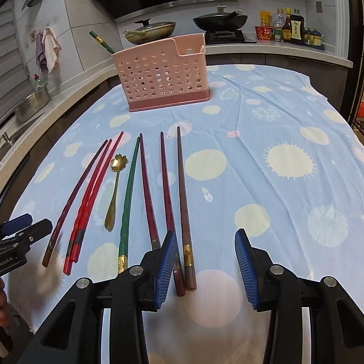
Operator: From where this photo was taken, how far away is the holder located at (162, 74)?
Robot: 0.316 m.
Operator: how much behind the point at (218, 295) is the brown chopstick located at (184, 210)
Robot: 0.060 m.
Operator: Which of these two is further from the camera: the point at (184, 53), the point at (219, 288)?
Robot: The point at (184, 53).
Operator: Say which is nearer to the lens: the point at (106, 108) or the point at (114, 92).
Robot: The point at (106, 108).
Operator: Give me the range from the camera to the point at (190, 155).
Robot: 0.239 m.
